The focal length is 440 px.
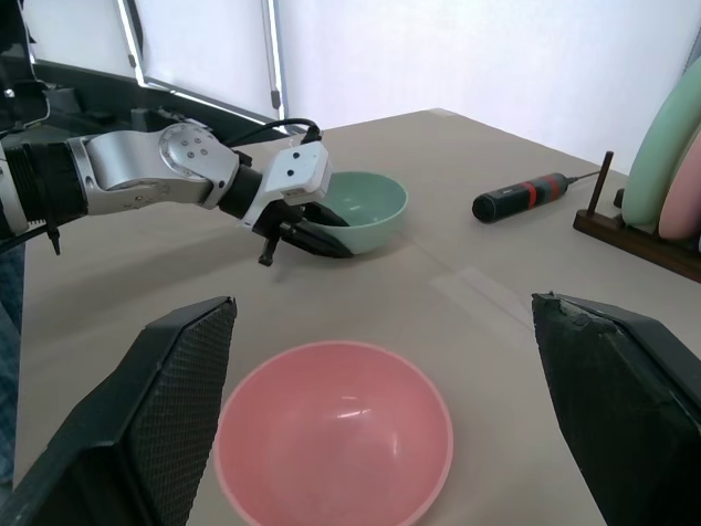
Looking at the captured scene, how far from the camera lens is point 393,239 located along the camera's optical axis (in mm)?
493

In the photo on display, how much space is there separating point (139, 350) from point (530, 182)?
551 mm

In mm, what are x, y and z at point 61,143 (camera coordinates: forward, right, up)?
(318, -215, 89)

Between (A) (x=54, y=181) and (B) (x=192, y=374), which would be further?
(A) (x=54, y=181)

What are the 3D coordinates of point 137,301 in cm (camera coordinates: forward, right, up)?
(39.5, -19.5, -3.5)

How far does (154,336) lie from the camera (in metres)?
0.073

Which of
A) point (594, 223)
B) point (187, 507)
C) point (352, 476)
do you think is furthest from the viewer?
point (594, 223)

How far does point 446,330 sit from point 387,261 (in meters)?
0.111

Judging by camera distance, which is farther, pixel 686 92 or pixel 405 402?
pixel 686 92

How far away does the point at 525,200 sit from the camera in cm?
53.2

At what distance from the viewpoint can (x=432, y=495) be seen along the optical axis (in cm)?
21.6

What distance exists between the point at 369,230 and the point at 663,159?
27.8cm

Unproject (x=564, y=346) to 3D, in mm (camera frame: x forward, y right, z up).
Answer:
(86, 42, -16)

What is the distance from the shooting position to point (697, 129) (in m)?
0.378

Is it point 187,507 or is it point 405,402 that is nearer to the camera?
point 187,507

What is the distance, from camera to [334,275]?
0.434 m

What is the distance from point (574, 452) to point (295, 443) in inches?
9.06

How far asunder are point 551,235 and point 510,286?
123mm

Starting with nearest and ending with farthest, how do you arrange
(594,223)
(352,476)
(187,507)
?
(187,507)
(352,476)
(594,223)

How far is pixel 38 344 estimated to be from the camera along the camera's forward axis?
35.1 centimetres

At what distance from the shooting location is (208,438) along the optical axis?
0.083m

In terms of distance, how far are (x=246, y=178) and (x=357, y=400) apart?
21.3 cm

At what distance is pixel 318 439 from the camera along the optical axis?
28.8 cm
